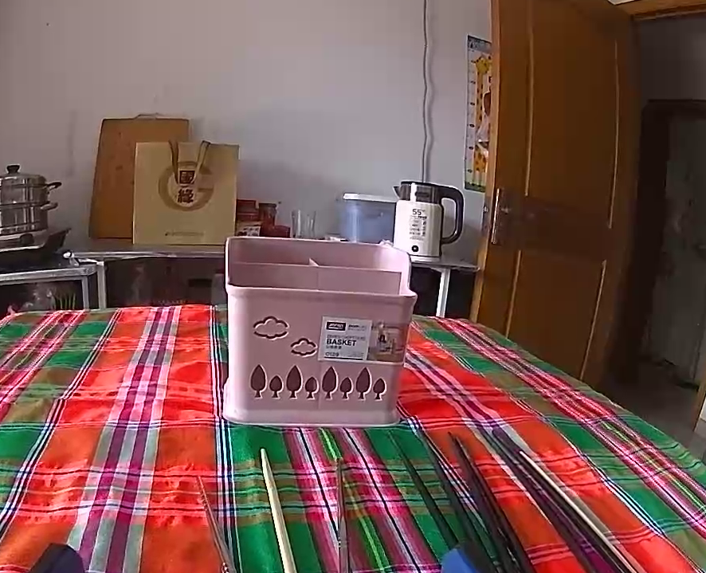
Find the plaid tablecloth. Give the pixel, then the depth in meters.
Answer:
(81, 493), 0.240 meters

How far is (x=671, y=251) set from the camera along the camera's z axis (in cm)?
315.7

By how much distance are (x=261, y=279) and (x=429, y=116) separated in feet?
5.49

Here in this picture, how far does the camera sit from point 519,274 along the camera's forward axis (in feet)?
5.29

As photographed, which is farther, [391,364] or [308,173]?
[308,173]

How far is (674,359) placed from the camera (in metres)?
3.31

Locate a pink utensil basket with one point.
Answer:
[318,334]

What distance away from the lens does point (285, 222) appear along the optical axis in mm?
1760

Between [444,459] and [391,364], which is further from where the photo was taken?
[391,364]

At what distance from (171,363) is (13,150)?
1.50 m

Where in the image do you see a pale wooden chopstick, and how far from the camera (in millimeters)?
(290, 565), 212 millimeters

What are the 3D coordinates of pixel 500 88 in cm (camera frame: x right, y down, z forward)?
(48.8, -65.9, 145.1)

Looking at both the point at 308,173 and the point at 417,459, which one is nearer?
the point at 417,459

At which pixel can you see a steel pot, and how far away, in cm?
[13, 206], 118.9 cm

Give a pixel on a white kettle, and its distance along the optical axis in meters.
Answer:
[424,218], 1.439 meters

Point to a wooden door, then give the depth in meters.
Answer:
(551, 158), 1.582 meters

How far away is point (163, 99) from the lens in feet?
5.17

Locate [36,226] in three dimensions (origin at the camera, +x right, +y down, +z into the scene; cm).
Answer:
(-92.3, -23.3, 125.2)

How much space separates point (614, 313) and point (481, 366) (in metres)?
1.64

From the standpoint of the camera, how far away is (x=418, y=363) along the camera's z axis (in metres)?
0.56

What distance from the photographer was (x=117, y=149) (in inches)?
59.66

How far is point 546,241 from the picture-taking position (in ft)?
5.36

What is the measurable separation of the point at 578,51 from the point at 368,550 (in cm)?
190.8
